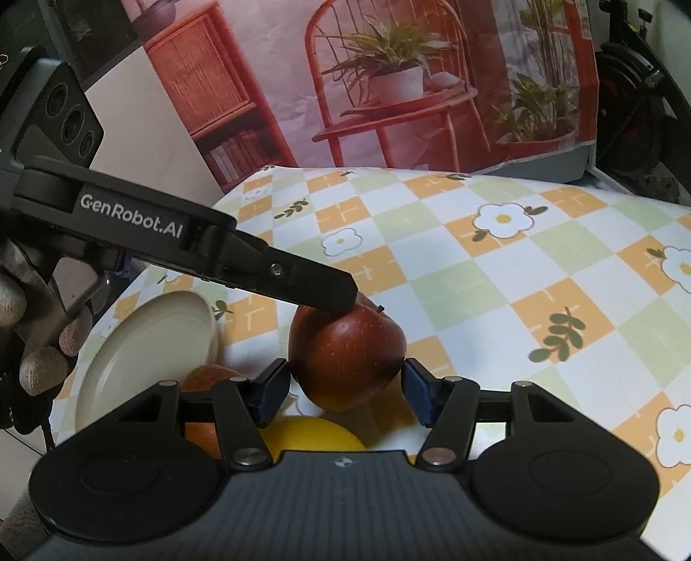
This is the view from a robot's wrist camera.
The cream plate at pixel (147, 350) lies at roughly 282 mm from the camera.
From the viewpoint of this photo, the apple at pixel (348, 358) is 122 mm away.
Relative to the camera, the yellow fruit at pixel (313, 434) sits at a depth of 130 mm.
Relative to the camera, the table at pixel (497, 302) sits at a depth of 202 mm.
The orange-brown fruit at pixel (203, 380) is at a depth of 157 mm.
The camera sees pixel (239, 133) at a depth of 688 mm.
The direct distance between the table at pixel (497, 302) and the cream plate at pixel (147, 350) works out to 322 mm.
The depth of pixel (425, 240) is 272 mm.
